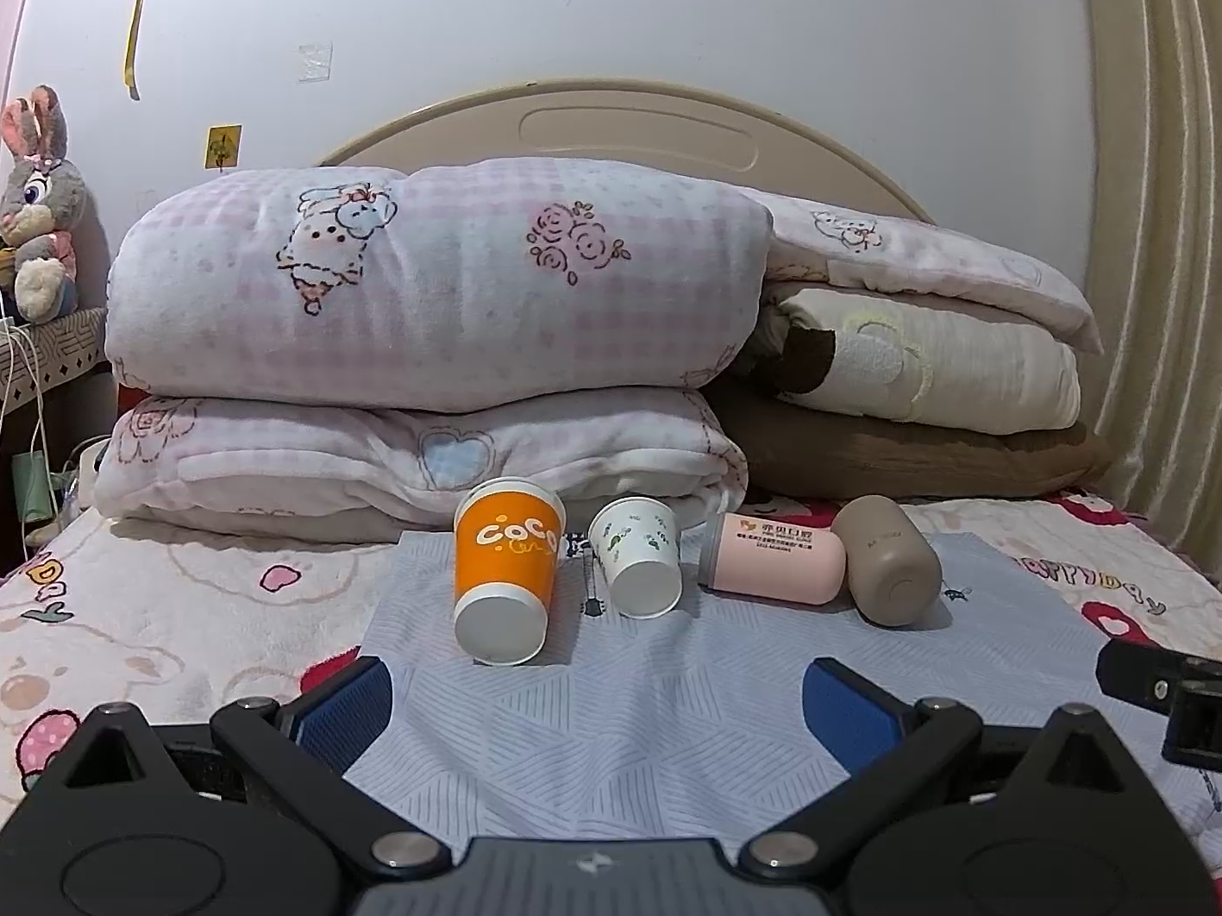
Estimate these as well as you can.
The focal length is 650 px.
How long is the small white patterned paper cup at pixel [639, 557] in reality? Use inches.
My estimate is 3.8 inches.
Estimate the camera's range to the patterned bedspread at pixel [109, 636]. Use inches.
Roughly 15.3 inches from the viewpoint.
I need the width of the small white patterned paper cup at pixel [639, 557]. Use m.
0.059 meters, roughly.
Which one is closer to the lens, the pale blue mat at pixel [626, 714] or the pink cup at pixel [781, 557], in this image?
The pale blue mat is nearer.
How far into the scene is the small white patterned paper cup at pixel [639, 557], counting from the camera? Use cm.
Approximately 44.9 centimeters.
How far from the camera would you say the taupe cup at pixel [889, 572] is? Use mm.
It's about 439 millimeters away.
